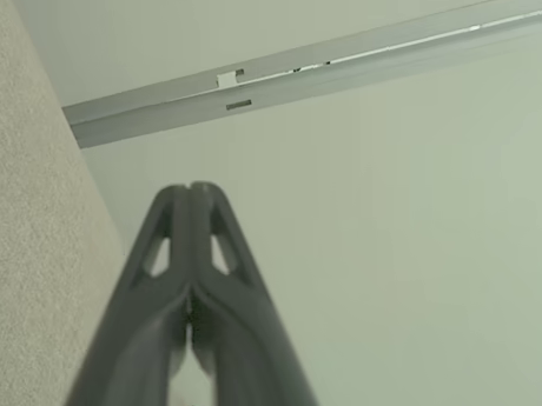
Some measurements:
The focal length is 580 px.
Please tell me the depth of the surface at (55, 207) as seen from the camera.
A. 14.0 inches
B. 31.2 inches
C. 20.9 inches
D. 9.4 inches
A
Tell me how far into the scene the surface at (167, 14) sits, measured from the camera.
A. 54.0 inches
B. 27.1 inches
B
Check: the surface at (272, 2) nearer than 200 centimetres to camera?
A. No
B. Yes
B
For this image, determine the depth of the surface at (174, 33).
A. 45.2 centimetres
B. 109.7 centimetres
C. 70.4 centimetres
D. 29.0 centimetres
C
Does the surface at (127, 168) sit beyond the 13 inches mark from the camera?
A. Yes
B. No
A
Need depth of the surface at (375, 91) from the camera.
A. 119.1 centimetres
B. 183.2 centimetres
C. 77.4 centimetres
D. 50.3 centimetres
C
